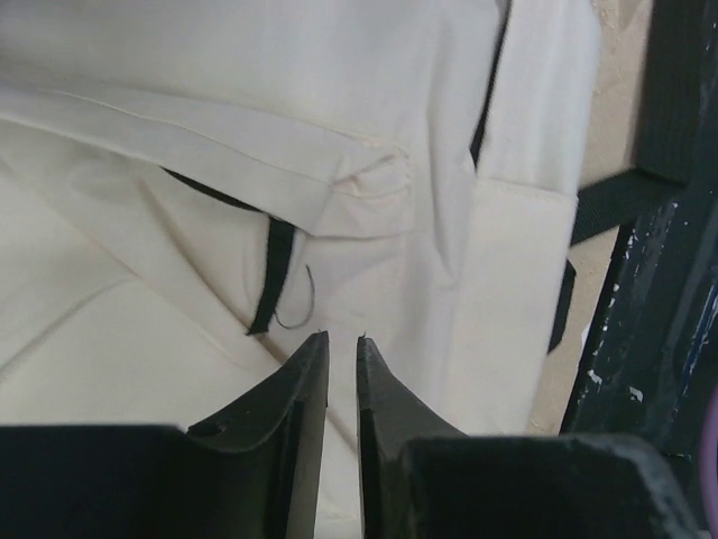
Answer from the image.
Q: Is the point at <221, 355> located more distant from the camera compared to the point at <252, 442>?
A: Yes
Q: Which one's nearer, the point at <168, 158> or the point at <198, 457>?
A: The point at <198, 457>
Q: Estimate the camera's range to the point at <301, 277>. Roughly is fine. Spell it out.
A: Nineteen centimetres
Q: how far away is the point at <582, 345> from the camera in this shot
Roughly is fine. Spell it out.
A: Twenty-four centimetres
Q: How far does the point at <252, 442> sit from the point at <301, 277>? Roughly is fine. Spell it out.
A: Thirteen centimetres
